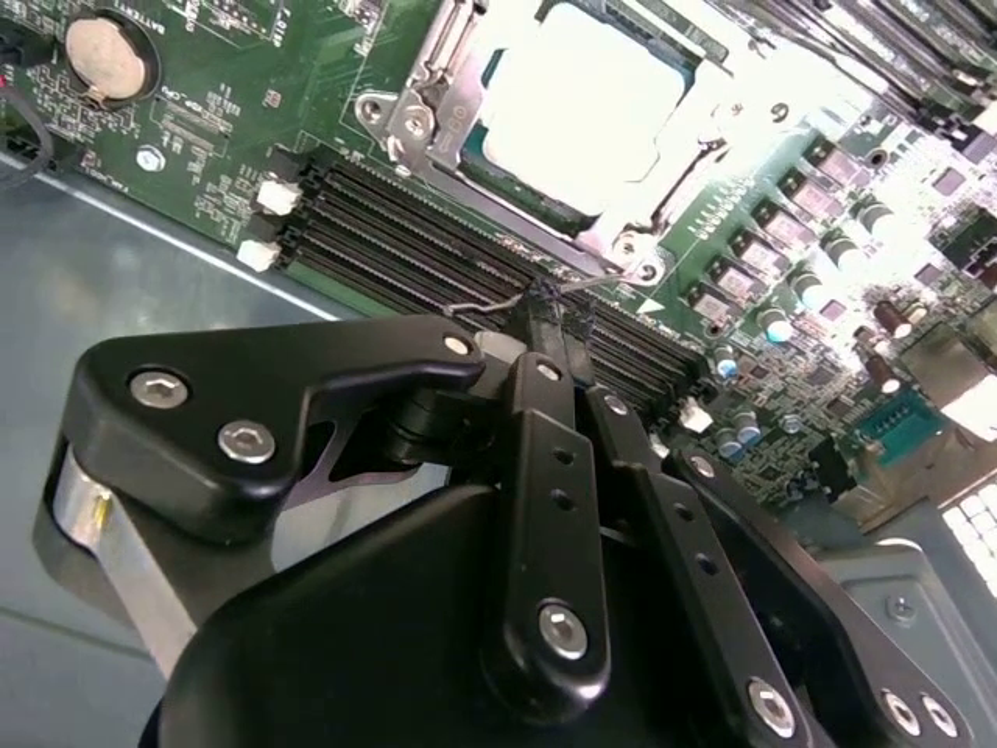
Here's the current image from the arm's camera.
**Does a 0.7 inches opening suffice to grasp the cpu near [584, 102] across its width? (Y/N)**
N

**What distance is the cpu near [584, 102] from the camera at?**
I'd say 0.157 meters.

